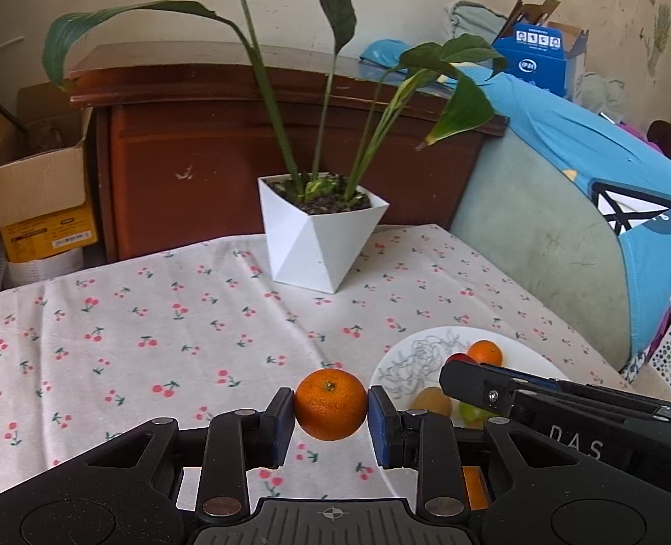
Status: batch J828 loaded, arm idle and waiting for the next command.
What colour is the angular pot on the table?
White
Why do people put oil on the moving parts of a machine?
Oil reduces friction, so the parts move smoothly and wear out more slowly.
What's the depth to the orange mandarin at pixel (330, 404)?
13.3 cm
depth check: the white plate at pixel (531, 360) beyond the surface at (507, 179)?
No
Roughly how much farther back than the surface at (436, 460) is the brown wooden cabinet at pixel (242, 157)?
24.4 cm
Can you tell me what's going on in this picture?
A black gripper holds an orange fruit over a table with a cherry-patterned cloth, a plate of fruit and a potted plant.
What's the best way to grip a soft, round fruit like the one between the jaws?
Hold it around the middle with light, even pressure so the skin doesn't get bruised or split.
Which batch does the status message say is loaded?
J828
